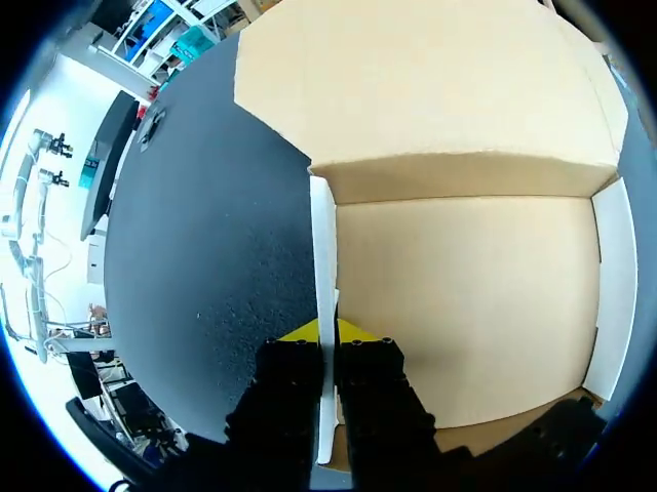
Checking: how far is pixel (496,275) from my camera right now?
around 3.5 in
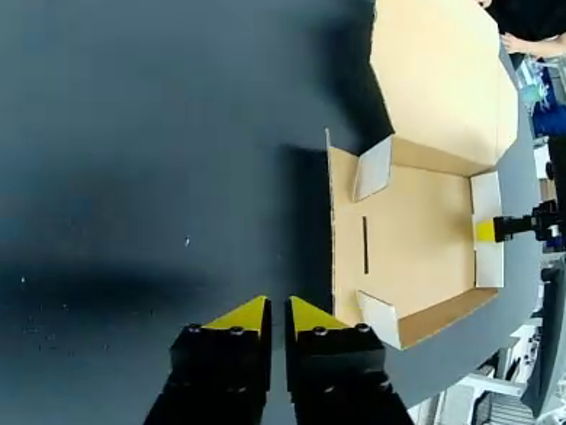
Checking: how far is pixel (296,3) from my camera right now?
around 8.6 in
